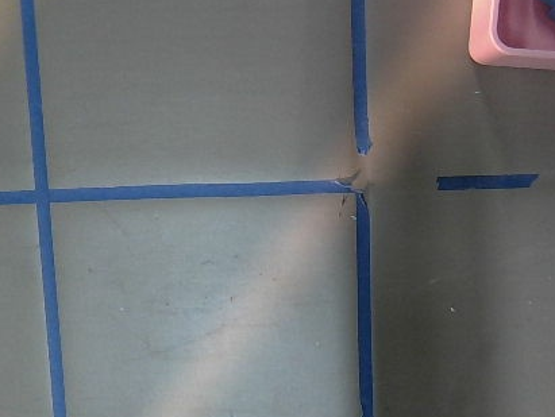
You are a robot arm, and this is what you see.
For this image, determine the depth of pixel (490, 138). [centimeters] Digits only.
45.2
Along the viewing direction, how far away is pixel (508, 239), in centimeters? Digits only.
45.8
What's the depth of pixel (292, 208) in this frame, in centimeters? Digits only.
47.2
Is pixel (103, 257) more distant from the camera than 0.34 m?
Yep.
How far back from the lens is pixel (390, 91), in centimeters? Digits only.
45.6
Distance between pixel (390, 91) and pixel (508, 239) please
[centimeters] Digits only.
14.2
